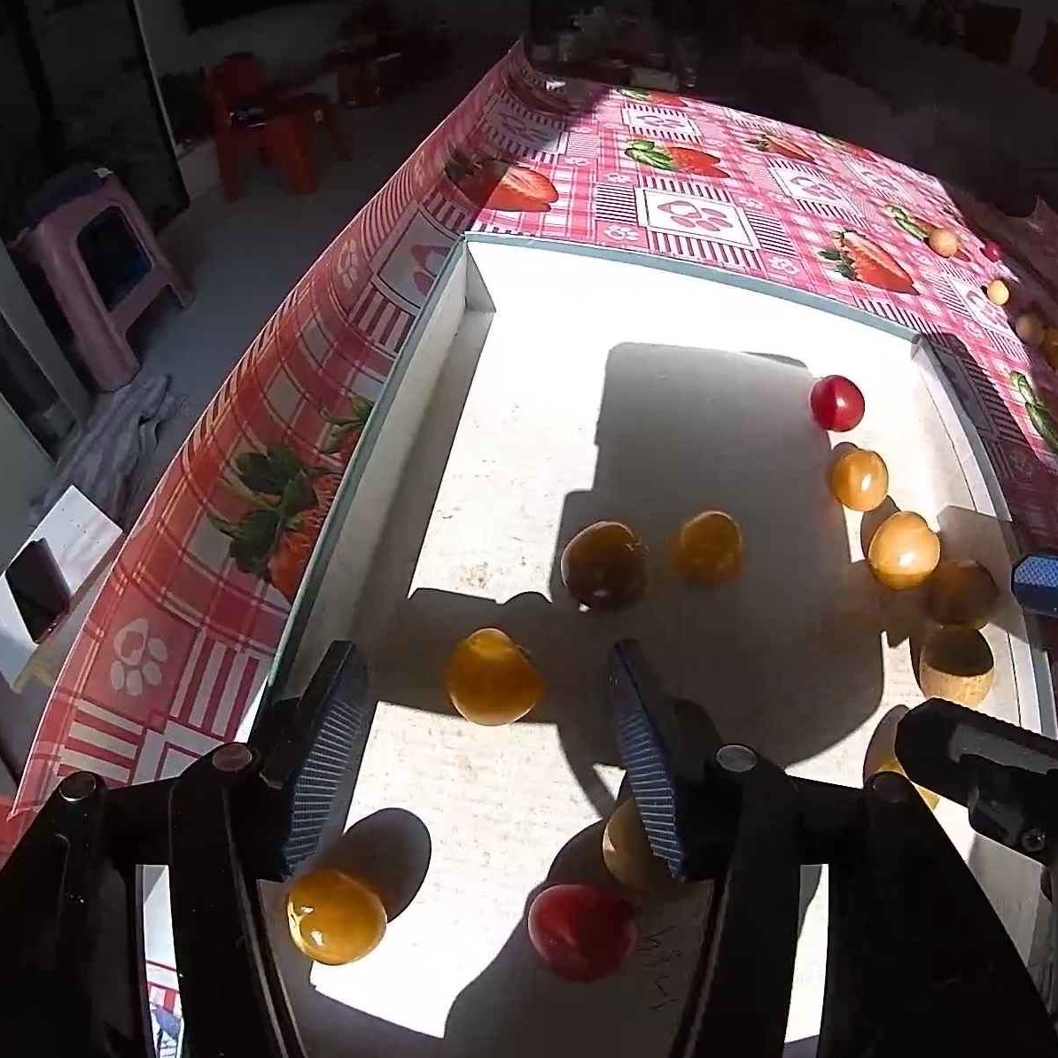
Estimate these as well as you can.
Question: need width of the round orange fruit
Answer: 0.023 m.

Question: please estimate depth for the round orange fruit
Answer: 0.116 m.

